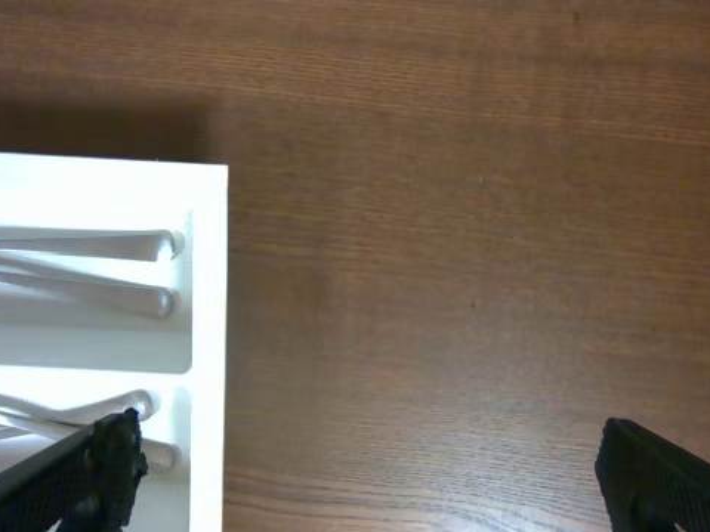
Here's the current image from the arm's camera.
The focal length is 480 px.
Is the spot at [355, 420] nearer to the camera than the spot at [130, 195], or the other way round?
The spot at [130, 195]
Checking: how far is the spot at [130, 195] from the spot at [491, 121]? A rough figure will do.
216 millimetres
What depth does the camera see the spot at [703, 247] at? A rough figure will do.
300 millimetres
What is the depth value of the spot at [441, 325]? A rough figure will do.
310 millimetres
